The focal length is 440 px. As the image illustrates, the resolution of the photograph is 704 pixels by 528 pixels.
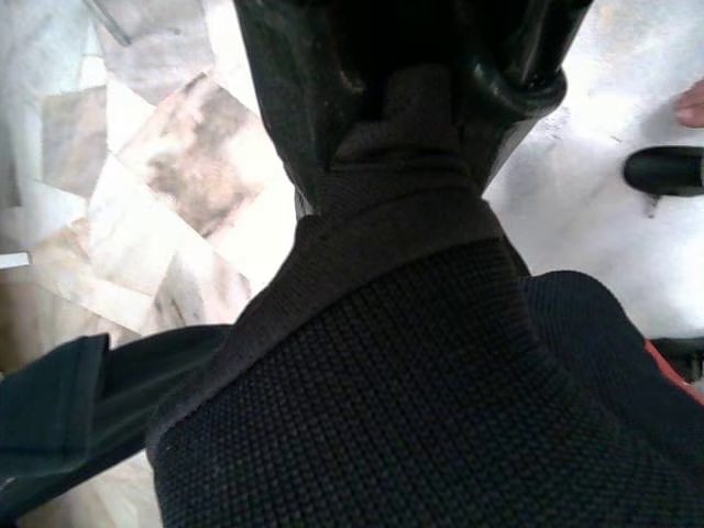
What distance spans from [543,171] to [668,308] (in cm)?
27.5

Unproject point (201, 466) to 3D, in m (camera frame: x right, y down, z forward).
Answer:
(-0.021, 0.027, 0.060)

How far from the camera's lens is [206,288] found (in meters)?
1.015

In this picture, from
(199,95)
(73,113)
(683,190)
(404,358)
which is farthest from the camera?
(73,113)

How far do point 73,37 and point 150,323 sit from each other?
2.355 ft

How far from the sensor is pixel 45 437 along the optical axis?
1.313 ft

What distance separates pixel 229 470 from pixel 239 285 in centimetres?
95.0

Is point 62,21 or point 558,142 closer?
point 558,142

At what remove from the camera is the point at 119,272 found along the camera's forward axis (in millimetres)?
1120

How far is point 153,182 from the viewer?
1.029m

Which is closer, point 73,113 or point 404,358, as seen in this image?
point 404,358

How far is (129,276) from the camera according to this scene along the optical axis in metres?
1.109

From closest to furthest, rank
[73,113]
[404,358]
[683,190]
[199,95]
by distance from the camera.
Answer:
[404,358]
[683,190]
[199,95]
[73,113]

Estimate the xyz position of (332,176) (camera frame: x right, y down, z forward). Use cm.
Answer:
(-0.3, -1.4, 6.3)

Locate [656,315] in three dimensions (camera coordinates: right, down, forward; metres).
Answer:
(0.457, 0.066, 0.658)

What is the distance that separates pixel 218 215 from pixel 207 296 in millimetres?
193

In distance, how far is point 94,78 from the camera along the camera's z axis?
105.2 cm

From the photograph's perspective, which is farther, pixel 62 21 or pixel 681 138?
pixel 62 21

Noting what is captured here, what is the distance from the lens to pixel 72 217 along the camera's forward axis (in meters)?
1.157

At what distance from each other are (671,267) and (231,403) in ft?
2.470

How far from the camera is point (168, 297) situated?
42.01 inches

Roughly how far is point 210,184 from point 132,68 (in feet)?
1.104

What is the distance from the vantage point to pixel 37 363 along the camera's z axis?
424 millimetres
